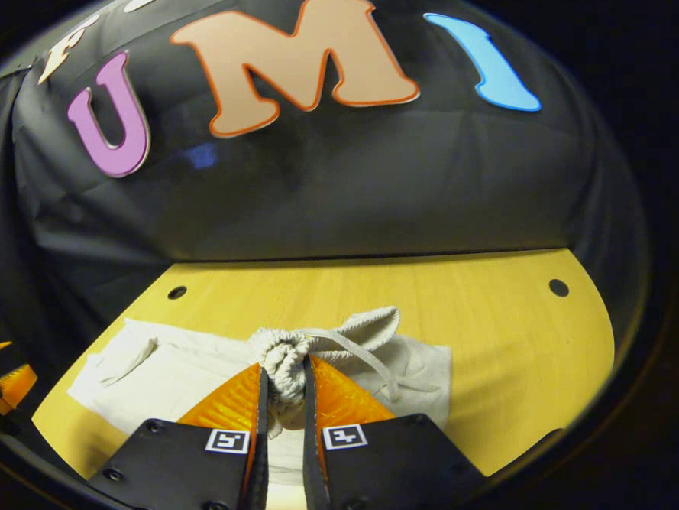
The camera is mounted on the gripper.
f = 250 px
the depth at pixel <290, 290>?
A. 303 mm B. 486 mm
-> B. 486 mm
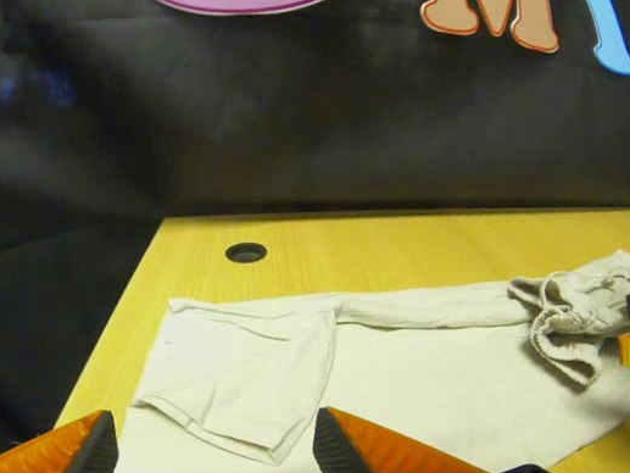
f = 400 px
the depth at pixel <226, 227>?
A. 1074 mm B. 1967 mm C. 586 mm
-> C. 586 mm
